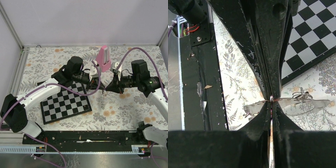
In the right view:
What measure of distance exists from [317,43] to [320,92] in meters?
0.128

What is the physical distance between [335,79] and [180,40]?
0.497m

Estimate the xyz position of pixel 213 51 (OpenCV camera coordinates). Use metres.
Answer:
(-0.115, -0.100, 0.487)

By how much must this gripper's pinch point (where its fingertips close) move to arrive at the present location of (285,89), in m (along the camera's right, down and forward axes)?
(0.067, -0.006, 0.240)

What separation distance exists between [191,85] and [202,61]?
3.14 inches

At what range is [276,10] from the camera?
0.293ft

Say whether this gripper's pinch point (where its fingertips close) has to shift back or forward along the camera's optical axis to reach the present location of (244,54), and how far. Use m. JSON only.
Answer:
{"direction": "back", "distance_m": 0.034}

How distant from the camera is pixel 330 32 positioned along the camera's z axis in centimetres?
37.1

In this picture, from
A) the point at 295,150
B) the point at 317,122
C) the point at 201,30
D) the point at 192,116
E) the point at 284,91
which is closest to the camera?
the point at 295,150

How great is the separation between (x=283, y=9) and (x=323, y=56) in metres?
0.317

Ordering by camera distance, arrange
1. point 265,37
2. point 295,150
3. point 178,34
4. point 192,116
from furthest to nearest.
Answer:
point 178,34
point 192,116
point 265,37
point 295,150

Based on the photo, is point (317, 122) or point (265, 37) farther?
point (317, 122)

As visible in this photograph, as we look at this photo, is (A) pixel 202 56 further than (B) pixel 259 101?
Yes

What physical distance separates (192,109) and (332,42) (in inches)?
16.57

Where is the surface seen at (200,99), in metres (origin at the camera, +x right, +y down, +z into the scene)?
(-0.143, 0.044, 0.450)

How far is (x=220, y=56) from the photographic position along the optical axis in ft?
1.553

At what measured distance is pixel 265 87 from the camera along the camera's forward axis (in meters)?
0.131

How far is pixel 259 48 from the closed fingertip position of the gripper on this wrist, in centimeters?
6.2

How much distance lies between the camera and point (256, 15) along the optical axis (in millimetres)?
94

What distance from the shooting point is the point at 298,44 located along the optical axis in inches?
15.28

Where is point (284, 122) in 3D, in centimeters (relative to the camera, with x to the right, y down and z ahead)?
(2.0, 2.3, 8.9)

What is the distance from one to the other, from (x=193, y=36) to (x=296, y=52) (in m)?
0.338

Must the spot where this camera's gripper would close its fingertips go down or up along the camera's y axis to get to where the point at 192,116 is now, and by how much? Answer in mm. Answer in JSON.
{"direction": "down", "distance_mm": 69}

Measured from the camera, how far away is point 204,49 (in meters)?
0.498

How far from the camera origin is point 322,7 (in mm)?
397

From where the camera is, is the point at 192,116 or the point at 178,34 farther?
the point at 178,34

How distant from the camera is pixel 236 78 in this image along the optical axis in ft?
1.435
